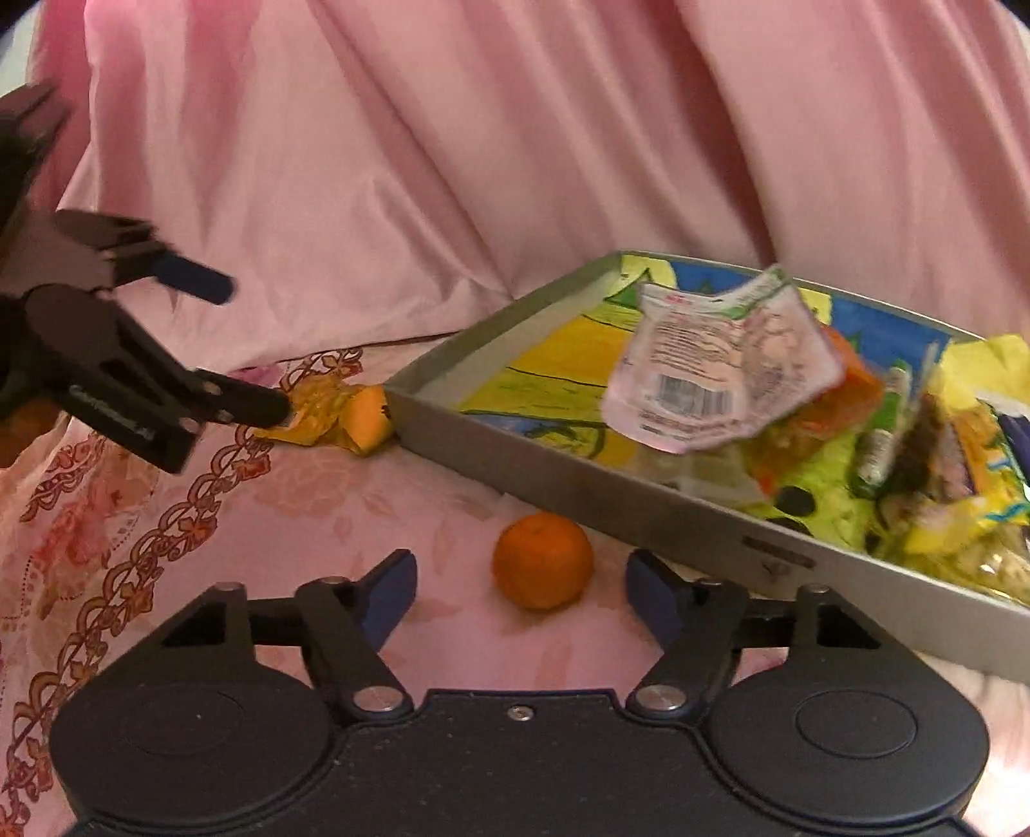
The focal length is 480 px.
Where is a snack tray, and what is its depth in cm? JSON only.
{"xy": [651, 516], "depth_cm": 15.1}
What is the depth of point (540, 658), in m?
0.140
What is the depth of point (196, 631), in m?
0.069
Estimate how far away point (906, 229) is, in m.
0.234
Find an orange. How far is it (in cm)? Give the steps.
Location: (543, 561)
Edge pixels: (495, 546), (590, 581)
Size in pixels = √((590 − 495)² + (581 − 546)²) = 101 px
Physical size ≈ 3.3 cm
Depth = focal length × physical size / size in pixels = 480 × 3.3 / 101 = 15.7 cm
